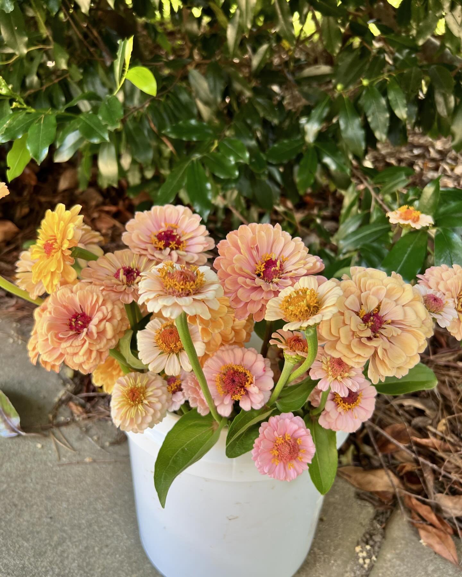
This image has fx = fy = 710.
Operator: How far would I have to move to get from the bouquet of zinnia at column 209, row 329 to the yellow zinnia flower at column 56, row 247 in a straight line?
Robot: Just about 0.200 metres.
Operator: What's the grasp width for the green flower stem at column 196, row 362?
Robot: Something like 0.009 metres.
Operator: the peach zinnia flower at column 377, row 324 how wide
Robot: Looks like 0.122 metres.
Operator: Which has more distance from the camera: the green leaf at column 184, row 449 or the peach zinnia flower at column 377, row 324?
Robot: It would be the green leaf.
